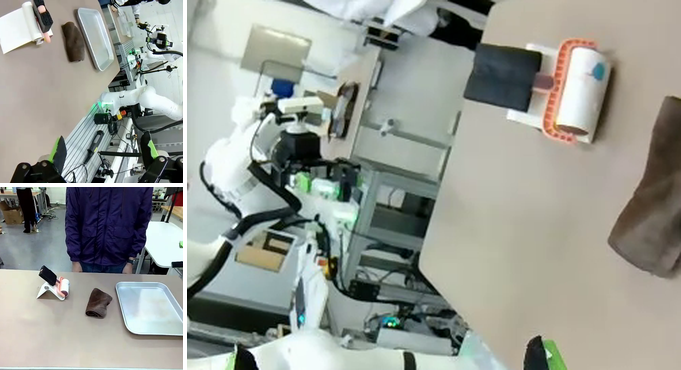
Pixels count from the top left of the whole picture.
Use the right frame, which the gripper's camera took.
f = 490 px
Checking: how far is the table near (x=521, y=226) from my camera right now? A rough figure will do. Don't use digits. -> twenty-nine inches
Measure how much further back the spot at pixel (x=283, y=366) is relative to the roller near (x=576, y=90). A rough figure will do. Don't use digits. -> eight inches
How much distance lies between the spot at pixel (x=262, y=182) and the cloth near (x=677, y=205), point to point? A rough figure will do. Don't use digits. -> twenty-seven inches
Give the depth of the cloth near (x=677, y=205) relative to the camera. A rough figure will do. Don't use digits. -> seventeen inches
